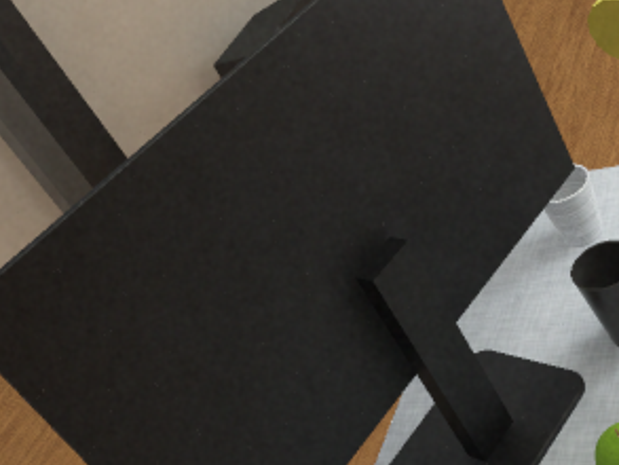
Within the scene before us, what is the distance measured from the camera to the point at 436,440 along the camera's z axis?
1128 mm

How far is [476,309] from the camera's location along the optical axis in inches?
50.25

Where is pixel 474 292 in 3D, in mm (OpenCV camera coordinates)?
(173, 64, 1064)

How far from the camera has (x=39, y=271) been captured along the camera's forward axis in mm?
768

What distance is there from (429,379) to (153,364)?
29.7 centimetres

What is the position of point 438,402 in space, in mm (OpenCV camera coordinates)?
(131, 173, 1036)

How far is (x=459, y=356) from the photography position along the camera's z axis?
1.02 m

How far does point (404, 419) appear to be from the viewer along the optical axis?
47.02 inches

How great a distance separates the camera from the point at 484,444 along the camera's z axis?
106.3 centimetres

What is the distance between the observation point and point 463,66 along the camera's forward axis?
101.4cm

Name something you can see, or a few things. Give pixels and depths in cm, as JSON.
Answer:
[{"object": "monitor", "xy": [305, 273], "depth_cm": 91.8}, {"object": "cup", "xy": [577, 210], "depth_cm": 122.1}]

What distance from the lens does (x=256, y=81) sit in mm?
860
